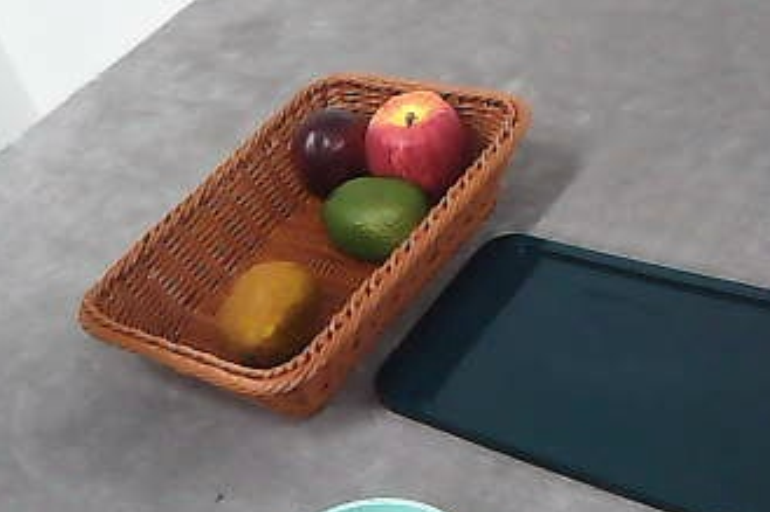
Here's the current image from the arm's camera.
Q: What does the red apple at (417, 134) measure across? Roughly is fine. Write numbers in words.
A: Seven centimetres
